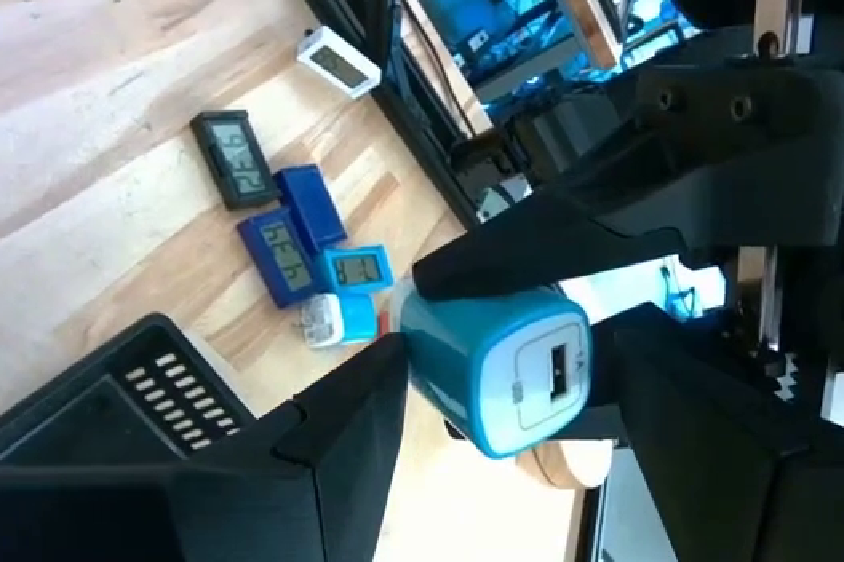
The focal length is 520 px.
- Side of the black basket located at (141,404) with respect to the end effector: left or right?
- The answer is left.
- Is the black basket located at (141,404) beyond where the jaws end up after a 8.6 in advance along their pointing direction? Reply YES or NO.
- NO.
